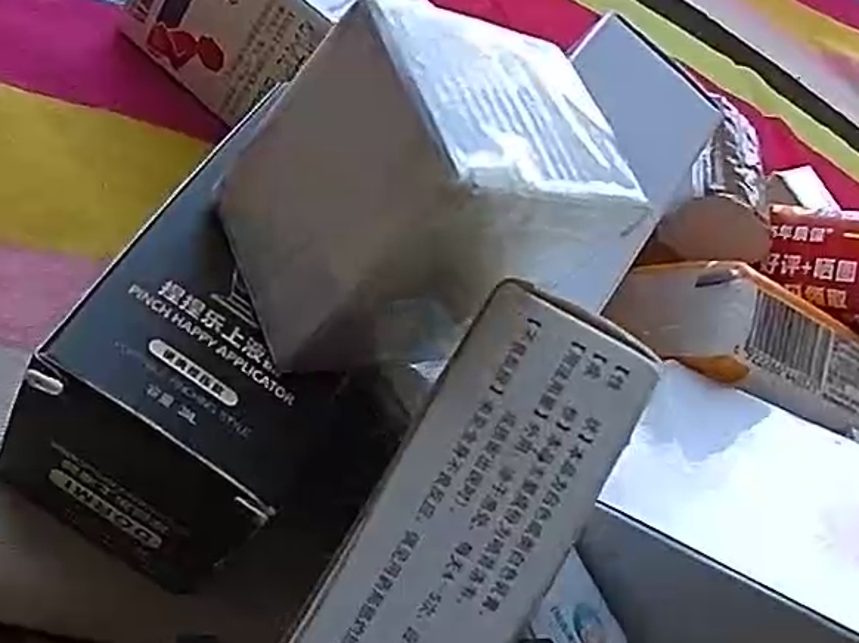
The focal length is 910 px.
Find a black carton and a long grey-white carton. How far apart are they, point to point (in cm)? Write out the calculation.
Black carton: pixel (158, 422), depth ≈ 11.5 cm
Long grey-white carton: pixel (453, 555), depth ≈ 11.0 cm
Offset across the image ≈ 4.1 cm
Depth offset = 11.5 − 11.0 = 0.5 cm
Total distance = √(offset across the image² + depth offset²) = √(4.1² + 0.5²) = 4.1 cm
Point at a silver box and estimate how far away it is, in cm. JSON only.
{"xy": [793, 555], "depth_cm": 14.0}
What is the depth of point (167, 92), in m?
0.202
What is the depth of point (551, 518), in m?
0.109
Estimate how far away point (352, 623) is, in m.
0.110
